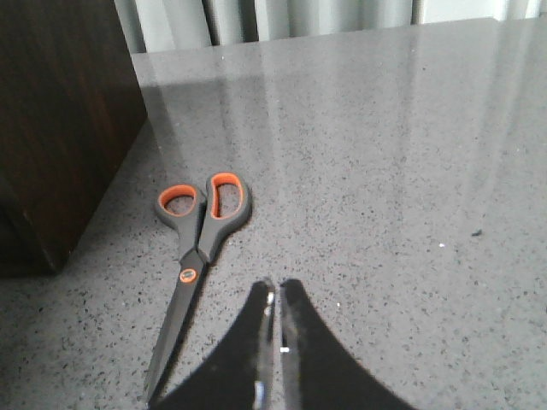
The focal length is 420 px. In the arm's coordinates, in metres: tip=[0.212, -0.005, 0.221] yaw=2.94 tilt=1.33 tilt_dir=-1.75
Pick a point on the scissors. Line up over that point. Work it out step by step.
Scissors: pixel (202, 228)
Where the gripper would land: below the image
Error right in the image ≈ -0.067 m
Error up in the image ≈ 0.167 m
Image right, in the arm's axes = (cos(yaw), sin(yaw)) = (cos(2.94), sin(2.94)) = (-0.980, 0.200)
Image up, in the arm's axes = (-sin(yaw), cos(yaw)) = (-0.200, -0.980)
Move = error right · image right + error up · image up = -0.067 · (-0.980, 0.200) + 0.167 · (-0.200, -0.980) = (0.032, -0.177) m
New position = tip + move = (0.212, -0.005) + (0.032, -0.177) = (0.244, -0.182) m
Length of the move = √(0.032² + (-0.177)²) = 0.180 m
Lined up before moving (within 0.02 m)? 0.180 ≥ 0.02, so no
